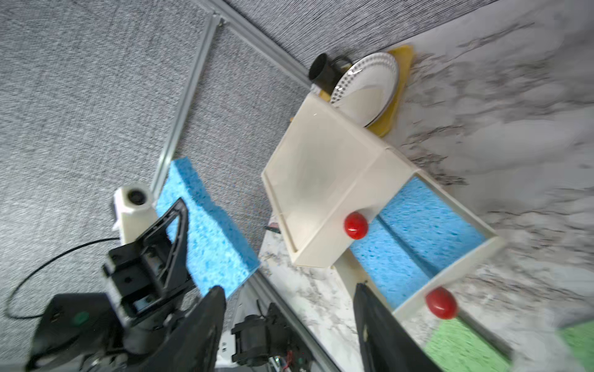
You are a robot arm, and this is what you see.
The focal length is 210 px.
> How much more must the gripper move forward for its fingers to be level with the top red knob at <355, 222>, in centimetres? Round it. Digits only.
14
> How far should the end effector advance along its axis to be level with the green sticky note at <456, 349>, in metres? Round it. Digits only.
0.10
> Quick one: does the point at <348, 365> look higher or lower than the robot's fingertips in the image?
lower
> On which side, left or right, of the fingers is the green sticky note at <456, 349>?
right
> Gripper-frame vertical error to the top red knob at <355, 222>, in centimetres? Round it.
7 down
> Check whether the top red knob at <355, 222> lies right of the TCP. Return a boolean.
true
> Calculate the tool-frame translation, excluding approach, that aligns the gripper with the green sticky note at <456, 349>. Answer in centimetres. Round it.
23 to the right; 23 down
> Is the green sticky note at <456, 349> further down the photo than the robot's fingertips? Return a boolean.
true
